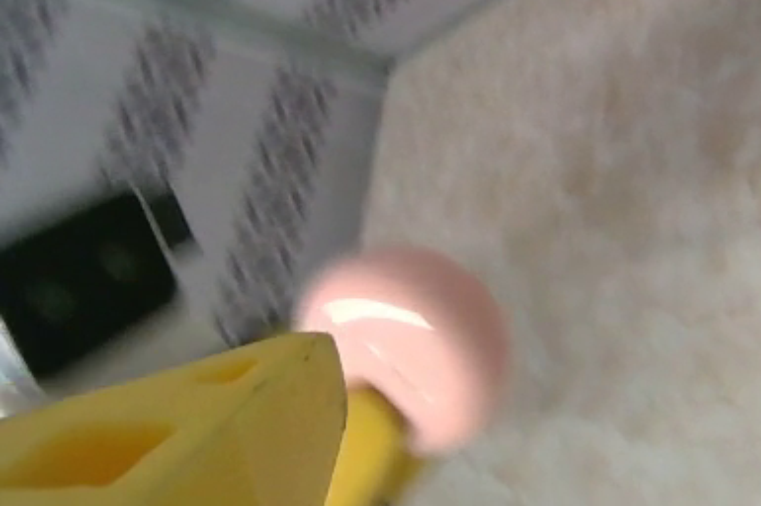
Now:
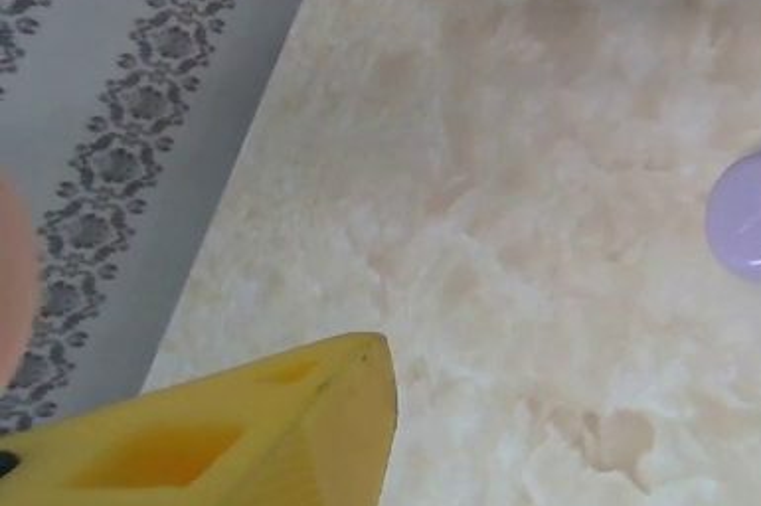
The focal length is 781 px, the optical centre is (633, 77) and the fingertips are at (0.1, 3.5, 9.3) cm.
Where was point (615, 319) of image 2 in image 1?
[746, 455]
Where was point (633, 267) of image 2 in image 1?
[747, 404]
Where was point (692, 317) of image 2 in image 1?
out of view
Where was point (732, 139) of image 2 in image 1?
out of view
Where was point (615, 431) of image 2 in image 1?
out of view
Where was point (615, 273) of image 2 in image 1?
[733, 415]
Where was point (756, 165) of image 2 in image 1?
out of view
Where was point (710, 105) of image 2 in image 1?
out of view
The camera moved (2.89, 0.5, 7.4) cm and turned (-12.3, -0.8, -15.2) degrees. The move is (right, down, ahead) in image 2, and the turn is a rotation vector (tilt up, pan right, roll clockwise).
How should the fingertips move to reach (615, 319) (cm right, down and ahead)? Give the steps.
In image 1: (746, 455)
Lens distortion: small
Corrected for the turn = (746, 455) rotated by (12.3, 0.8, 15.2) degrees = (674, 283)
Disparity in x = 674 - 615 = 59 px
Pixels from centre = 674 - 633 = 41 px
Depth = (focal length * move right - pixels from centre * move ahead) / disparity = (781 * 2.89 - 41 * 7.4) / 59 = (2257.09 - 303.4) / 59 = 1953.69 / 59 = 33.1 cm
Right of the camera = (x - centre x) * depth / focal length = (615 - 633) * 33.1 / 781 = -0.8 cm
Down from the camera = (y - centre y) * depth / focal length = (319 - 77) * 33.1 / 781 = 10.3 cm
From the fingertips = (right, down, depth) - fingertips = (-0.8, 10.3, 33.1) - (0.1, 3.5, 9.3) = (-0.9, 6.8, 23.8) cm
Would the fingertips close on that exact spot? no
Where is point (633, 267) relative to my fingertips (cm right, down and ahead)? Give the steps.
In image 1: (747, 404)
Lens distortion: small
Corrected for the turn = (747, 404) rotated by (12.3, 0.8, 15.2) degrees = (687, 241)
Disparity in x = 687 - 633 = 54 px
Pixels from centre = 687 - 633 = 54 px
Depth = (focal length * move right - pixels from centre * move ahead) / disparity = (781 * 2.89 - 54 * 7.4) / 54 = (2257.09 - 399.6) / 54 = 1857.49 / 54 = 34.4 cm
Right of the camera = (x - centre x) * depth / focal length = (633 - 633) * 34.4 / 781 = 0.0 cm
Down from the camera = (y - centre y) * depth / focal length = (267 - 77) * 34.4 / 781 = 8.4 cm
From the fingertips = (right, down, depth) - fingertips = (0.0, 8.4, 34.4) - (0.1, 3.5, 9.3) = (-0.1, 4.9, 25.1) cm
Would the fingertips close on that exact spot? no
